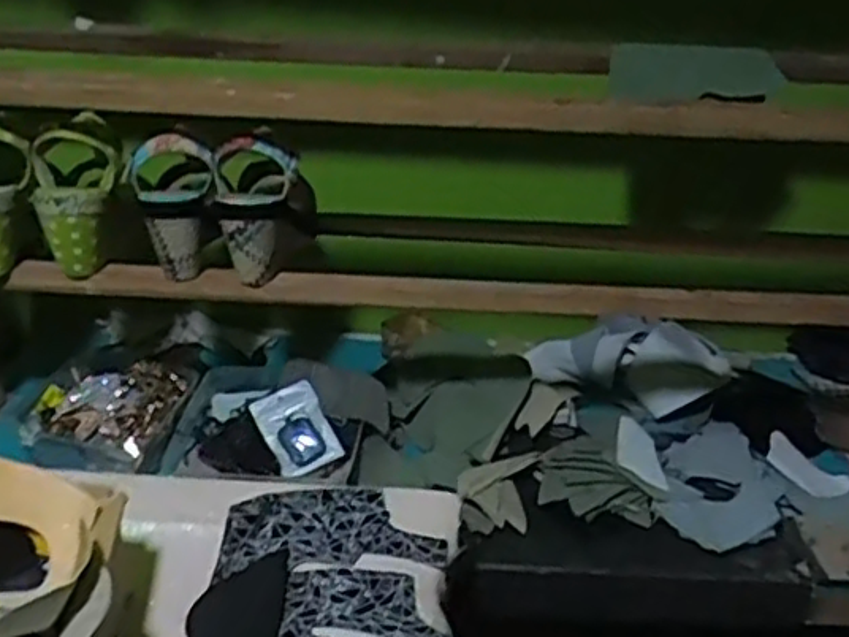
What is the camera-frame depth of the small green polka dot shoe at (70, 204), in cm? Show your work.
Edges: (81, 112), (78, 279)
Actual size across the line of sight ≈ 15.8 cm
Size in the image = √((81 − 78)² + (279 − 112)²) = 167 px
Focal length ≈ 880 px
Distance from the camera = focal length × actual size / size in the image = 880 × 15.8 / 167 = 83.3 cm
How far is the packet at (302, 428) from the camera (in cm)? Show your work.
Edges: (277, 390), (316, 469)
Actual size across the line of sight ≈ 9.6 cm
Size in the image = √((316 − 277)² + (469 − 390)²) = 88 px
Distance from the camera = focal length × actual size / size in the image = 880 × 9.6 / 88 = 96.0 cm
